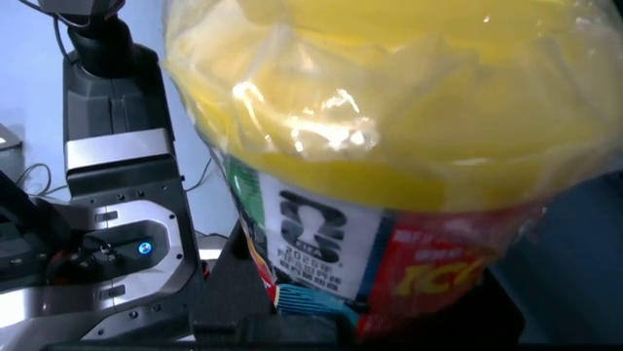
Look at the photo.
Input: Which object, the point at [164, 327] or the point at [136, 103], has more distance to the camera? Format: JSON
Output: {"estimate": "point at [136, 103]"}
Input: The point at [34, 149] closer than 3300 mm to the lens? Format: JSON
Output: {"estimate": true}
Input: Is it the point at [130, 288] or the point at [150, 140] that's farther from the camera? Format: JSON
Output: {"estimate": "point at [150, 140]"}
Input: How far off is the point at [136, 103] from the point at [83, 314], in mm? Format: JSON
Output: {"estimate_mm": 318}
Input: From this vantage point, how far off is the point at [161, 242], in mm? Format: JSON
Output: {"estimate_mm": 423}
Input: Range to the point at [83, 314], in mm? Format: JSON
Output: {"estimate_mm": 346}
